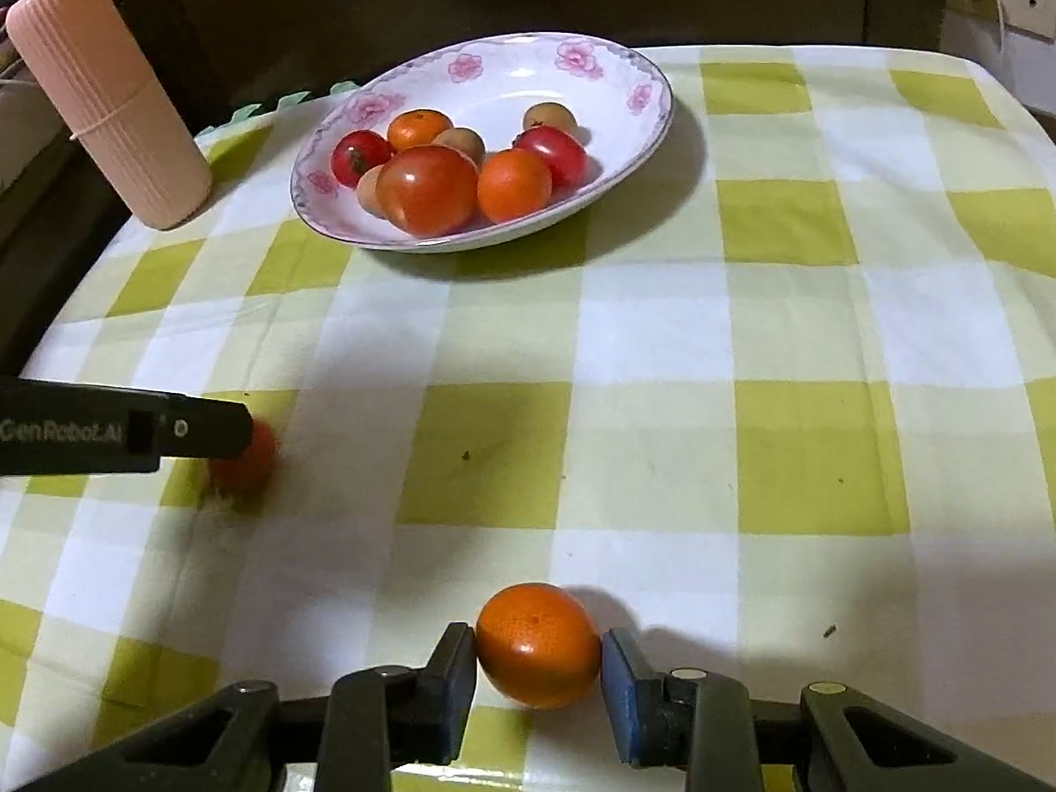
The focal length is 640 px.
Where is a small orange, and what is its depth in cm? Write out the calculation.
Position in the image: (537, 639)
Edges: (508, 588), (566, 704)
Apparent size = √((566 − 508)² + (704 − 588)²) = 130 px
Actual size ≈ 3.0 cm
Depth = focal length × actual size / apparent size = 640 × 3.0 / 130 = 14.8 cm
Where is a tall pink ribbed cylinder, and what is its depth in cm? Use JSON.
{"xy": [131, 107], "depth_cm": 25.7}
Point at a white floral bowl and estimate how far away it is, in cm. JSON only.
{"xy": [485, 83], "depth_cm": 30.9}
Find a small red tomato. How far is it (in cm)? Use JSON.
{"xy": [365, 149], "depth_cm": 26.7}
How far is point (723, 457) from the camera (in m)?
0.201
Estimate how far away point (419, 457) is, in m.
0.225
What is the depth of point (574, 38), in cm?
28.5
